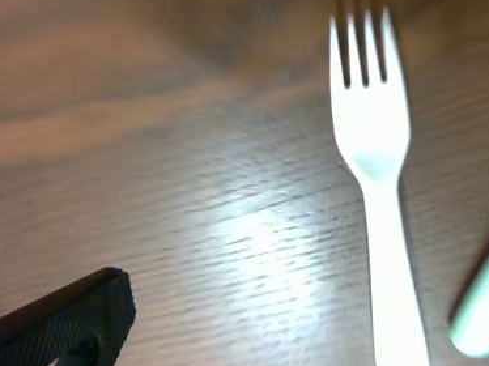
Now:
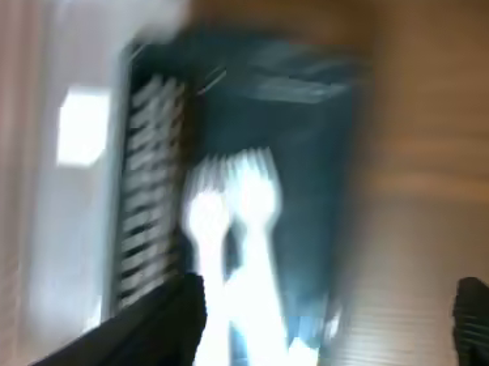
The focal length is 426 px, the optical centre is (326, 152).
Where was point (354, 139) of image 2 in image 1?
out of view
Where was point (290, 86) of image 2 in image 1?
out of view
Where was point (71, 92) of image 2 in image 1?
out of view
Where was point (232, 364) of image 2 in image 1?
out of view
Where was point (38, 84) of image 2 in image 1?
out of view
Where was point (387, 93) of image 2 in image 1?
out of view
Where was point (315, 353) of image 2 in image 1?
out of view
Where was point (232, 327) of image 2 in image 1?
out of view
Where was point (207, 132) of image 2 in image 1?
out of view
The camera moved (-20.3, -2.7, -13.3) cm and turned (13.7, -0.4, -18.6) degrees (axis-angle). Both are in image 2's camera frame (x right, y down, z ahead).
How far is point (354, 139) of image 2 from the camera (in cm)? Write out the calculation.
Same point in image 1: out of view, so can't triangulate
Estimated depth ≈ 29.3 cm
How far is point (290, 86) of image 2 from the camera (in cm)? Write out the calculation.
Same point in image 1: out of view, so can't triangulate
Estimated depth ≈ 28.9 cm
